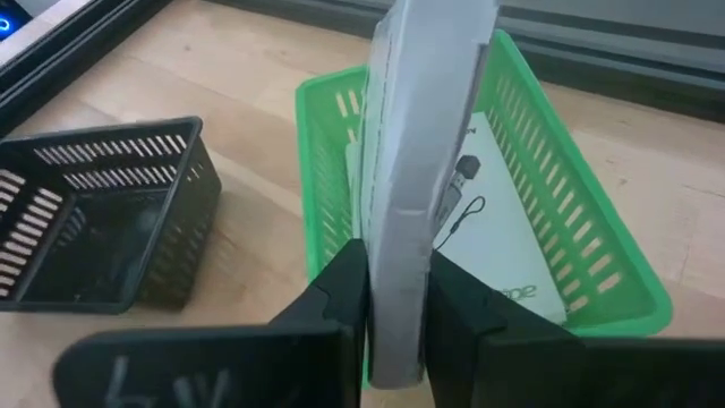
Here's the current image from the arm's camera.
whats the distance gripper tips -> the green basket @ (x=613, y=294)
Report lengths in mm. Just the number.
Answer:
81
